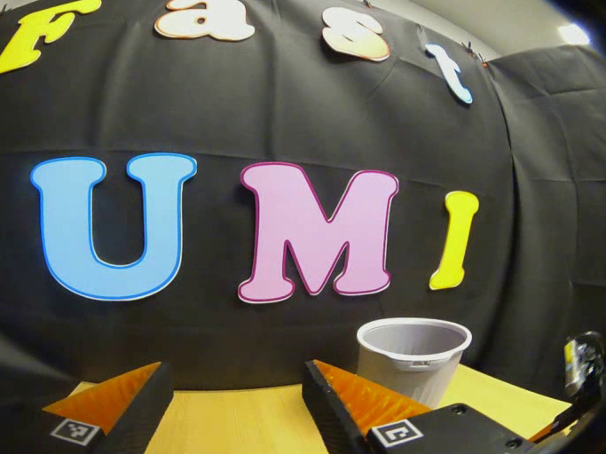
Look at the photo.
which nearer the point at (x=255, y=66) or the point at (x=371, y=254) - the point at (x=255, y=66)
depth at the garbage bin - 0.38 metres
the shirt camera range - not in the image
